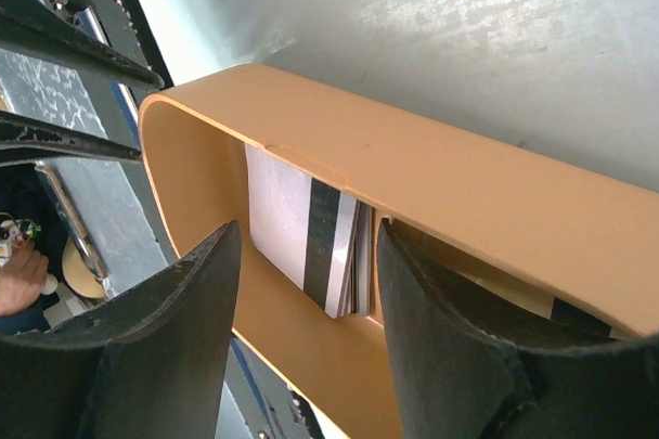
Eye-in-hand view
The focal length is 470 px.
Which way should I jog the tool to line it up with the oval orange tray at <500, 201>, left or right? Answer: I'm going with right.
